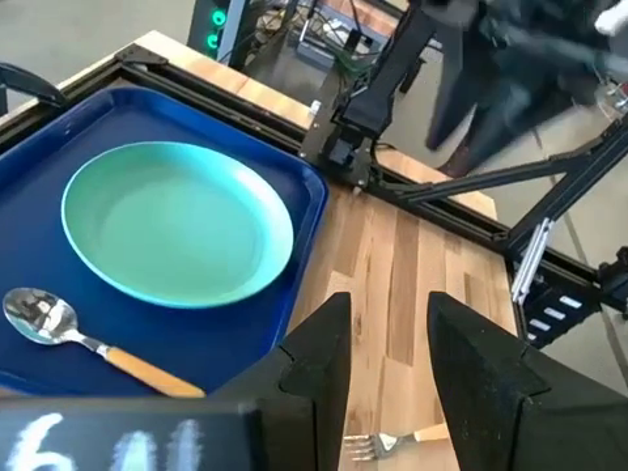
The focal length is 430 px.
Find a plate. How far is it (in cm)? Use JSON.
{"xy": [177, 224], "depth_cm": 51.9}
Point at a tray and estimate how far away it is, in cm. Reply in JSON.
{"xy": [3, 249], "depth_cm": 41.3}
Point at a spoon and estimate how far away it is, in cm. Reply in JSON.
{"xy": [41, 314], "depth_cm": 37.4}
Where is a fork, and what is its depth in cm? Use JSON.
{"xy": [372, 446], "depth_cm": 44.6}
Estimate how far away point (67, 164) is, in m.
0.512
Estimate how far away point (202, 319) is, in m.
0.455
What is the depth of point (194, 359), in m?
0.424
